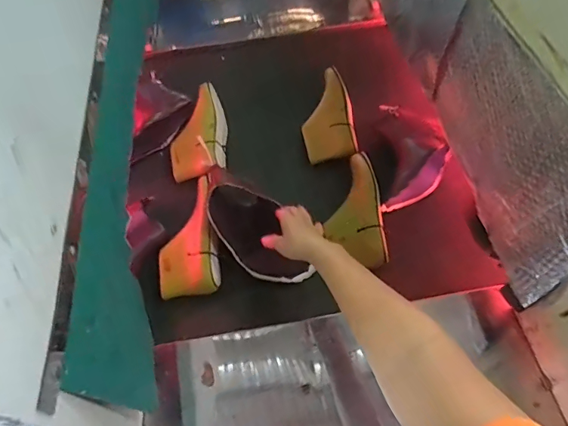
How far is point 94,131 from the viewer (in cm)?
62.5

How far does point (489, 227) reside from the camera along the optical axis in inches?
26.70

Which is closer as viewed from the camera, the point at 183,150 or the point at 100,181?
the point at 100,181

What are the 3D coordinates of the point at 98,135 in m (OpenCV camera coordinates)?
(-0.265, -0.111, 0.636)

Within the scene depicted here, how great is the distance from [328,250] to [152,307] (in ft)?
1.159

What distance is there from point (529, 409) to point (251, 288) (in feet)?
1.536

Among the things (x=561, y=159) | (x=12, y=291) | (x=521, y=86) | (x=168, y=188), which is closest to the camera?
(x=12, y=291)

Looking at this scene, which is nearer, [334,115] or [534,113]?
[534,113]

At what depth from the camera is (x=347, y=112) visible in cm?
95.5

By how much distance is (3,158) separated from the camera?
0.405m

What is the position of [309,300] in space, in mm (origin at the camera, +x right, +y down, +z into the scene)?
(43, 148, 751)

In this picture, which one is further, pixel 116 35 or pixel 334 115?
pixel 334 115

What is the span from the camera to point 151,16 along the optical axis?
1.096m

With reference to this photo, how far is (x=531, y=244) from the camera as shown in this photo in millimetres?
588

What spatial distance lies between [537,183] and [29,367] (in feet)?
1.984

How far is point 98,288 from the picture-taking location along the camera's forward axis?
21.28 inches

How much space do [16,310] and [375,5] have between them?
1.078 metres

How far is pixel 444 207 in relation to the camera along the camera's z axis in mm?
882

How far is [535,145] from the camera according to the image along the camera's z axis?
0.567 m

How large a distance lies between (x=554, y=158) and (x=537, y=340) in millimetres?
272

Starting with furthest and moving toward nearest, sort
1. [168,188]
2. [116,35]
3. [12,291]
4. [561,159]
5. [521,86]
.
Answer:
[168,188] > [116,35] > [521,86] > [561,159] > [12,291]

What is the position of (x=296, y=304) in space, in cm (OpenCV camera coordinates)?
(2.1, 15.4, 75.3)

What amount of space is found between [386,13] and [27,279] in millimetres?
943
